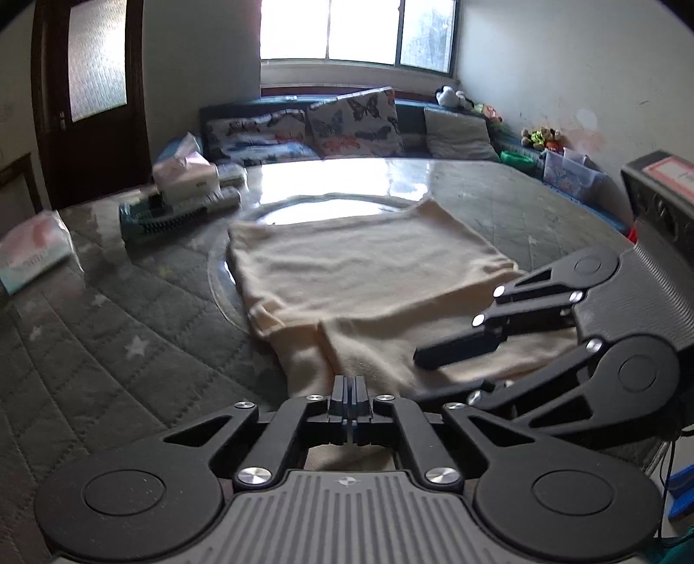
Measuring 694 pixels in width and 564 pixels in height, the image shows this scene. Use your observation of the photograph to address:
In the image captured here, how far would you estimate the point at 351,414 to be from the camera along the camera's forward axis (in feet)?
0.376

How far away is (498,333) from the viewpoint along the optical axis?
0.176 metres

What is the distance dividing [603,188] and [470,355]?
239.0 cm

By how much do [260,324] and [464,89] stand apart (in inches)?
138.56

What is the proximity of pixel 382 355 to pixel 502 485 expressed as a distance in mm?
155

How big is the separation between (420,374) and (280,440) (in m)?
0.144

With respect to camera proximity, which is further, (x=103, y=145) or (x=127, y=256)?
(x=103, y=145)

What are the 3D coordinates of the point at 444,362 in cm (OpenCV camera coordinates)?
(6.2, 3.6, 20.0)

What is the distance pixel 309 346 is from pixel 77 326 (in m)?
0.235

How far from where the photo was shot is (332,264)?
1.053 feet

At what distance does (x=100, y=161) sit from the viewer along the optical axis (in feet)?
5.282

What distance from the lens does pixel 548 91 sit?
1764 mm

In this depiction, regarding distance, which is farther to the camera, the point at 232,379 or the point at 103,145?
the point at 103,145

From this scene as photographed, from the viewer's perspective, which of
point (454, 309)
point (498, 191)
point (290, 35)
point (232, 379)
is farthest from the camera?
point (290, 35)

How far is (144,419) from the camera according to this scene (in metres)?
0.173

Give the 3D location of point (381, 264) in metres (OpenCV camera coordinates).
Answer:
(0.033, -0.042, 0.326)

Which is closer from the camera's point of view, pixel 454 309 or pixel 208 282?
pixel 454 309

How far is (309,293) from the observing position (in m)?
0.284

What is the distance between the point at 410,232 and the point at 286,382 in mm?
258

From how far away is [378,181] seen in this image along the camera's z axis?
534 millimetres

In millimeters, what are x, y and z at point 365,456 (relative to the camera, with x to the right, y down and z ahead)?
(8, 78, 154)

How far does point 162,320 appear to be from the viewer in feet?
0.804

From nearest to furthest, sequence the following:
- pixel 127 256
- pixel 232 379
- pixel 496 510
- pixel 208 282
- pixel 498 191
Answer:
pixel 496 510
pixel 232 379
pixel 208 282
pixel 127 256
pixel 498 191
